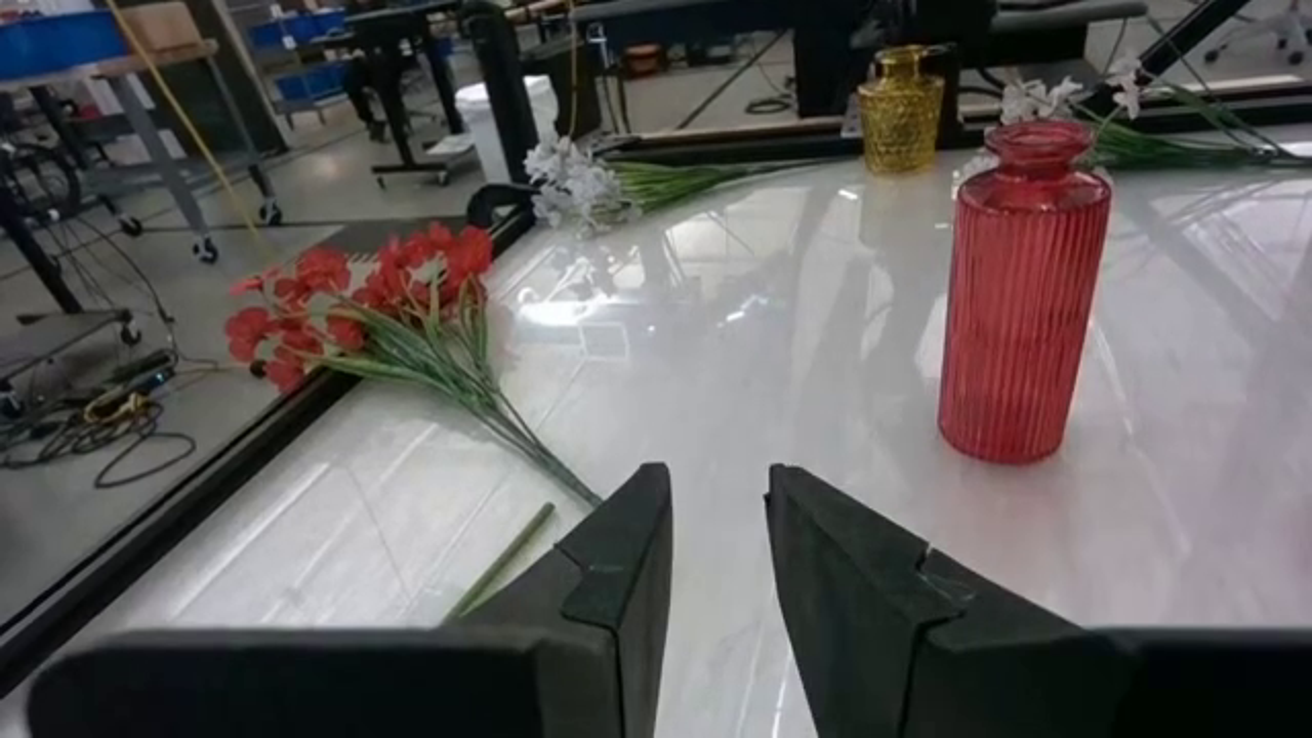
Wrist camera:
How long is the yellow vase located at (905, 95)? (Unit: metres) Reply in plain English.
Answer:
The longest measurement of the yellow vase located at (905, 95) is around 0.105m.
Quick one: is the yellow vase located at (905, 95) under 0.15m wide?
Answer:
yes
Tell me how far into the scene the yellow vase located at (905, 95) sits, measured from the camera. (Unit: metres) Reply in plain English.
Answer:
The depth at the yellow vase located at (905, 95) is 0.583m.
